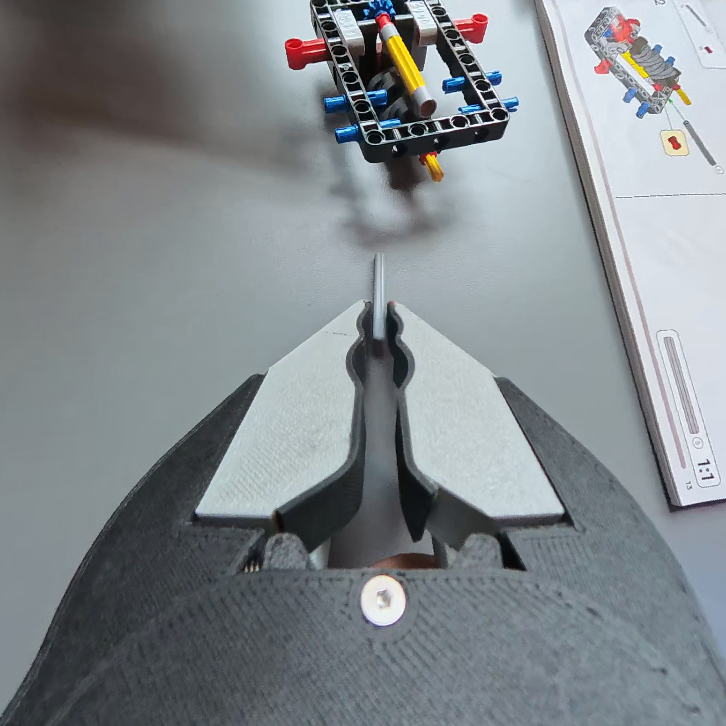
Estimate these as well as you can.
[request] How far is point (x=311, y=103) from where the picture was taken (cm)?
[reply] 17 cm
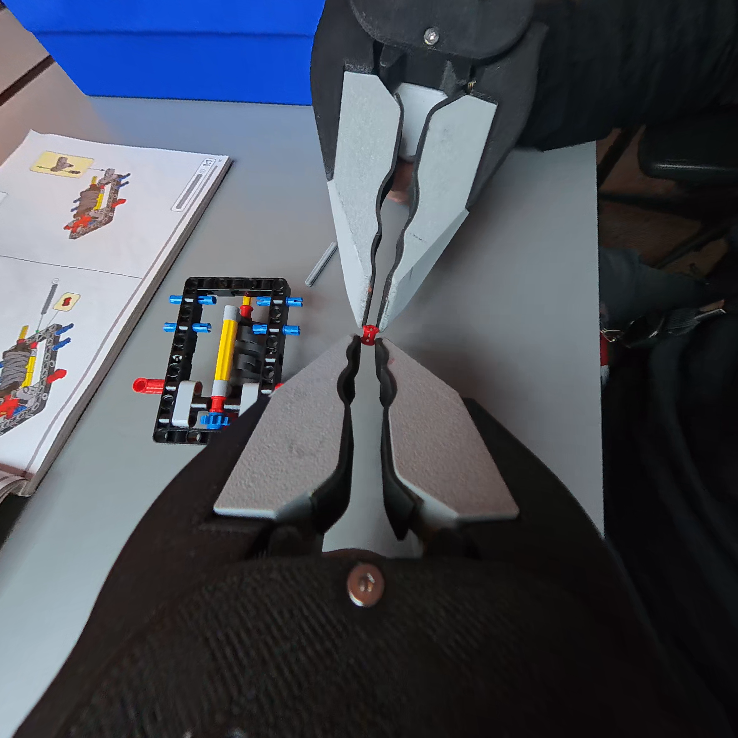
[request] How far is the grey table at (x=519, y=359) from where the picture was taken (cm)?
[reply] 18 cm
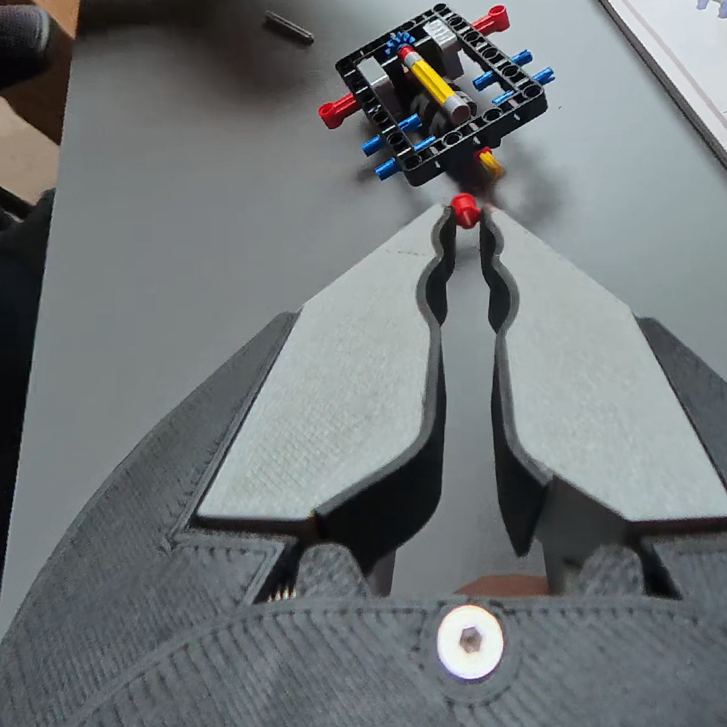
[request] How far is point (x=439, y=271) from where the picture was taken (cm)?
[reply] 11 cm
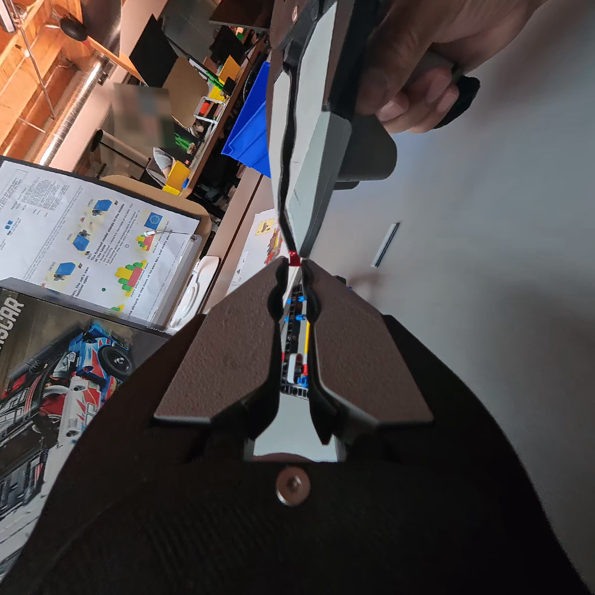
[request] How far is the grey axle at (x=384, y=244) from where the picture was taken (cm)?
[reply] 23 cm
